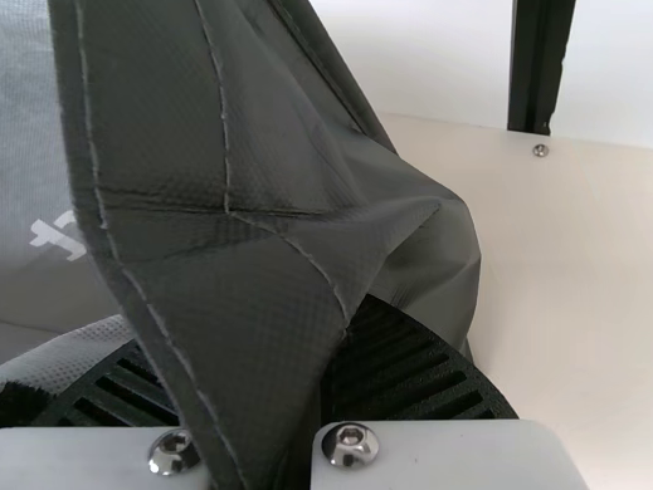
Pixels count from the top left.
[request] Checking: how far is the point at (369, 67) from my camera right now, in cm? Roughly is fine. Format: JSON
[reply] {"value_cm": 49}
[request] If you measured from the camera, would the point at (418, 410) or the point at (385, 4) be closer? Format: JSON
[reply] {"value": "point at (418, 410)"}
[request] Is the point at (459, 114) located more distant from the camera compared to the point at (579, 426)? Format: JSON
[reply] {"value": true}
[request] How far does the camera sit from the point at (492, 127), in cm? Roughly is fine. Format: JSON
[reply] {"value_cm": 49}
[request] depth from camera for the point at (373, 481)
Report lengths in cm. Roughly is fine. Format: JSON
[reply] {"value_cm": 6}
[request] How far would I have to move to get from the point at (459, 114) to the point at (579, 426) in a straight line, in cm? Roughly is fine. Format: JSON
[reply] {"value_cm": 30}
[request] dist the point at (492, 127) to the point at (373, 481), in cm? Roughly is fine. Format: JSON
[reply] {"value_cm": 48}
